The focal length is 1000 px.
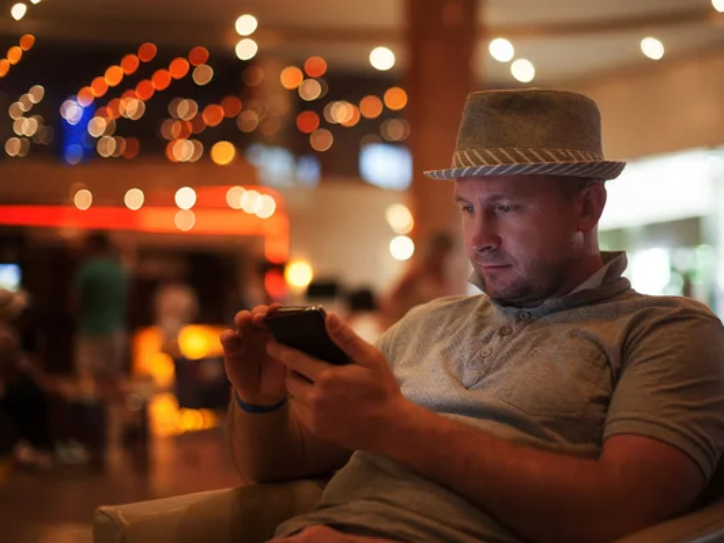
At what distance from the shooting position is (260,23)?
9.24 meters

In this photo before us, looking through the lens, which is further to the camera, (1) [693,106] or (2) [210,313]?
(2) [210,313]

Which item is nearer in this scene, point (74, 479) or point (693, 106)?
point (74, 479)

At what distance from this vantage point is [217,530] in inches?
66.5

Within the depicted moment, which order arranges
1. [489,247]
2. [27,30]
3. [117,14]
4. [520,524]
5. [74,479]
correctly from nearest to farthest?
[520,524] < [489,247] < [27,30] < [74,479] < [117,14]

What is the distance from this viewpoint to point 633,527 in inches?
53.3

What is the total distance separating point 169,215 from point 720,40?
6.57 metres

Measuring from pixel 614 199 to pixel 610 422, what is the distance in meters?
10.5

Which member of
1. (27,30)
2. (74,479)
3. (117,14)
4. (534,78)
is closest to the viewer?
(27,30)

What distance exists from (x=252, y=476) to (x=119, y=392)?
18.3ft

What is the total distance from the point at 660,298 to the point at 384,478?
1.69 feet

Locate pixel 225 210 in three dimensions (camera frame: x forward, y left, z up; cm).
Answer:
(1236, 168, 75)

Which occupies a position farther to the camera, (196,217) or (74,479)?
(196,217)

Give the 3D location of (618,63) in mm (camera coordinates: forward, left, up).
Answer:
(10952, -2816, 2286)

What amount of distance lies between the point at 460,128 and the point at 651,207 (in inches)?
386

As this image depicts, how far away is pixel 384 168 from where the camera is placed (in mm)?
12973

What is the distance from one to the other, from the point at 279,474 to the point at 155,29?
316 inches

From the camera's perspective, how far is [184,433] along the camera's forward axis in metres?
8.44

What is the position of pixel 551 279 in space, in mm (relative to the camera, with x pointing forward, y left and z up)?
(1643, -312, -13)

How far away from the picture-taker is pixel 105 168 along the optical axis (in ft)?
37.9

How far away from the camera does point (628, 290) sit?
1.66 m

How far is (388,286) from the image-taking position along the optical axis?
13.0m

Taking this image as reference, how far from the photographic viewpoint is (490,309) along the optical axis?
5.80ft
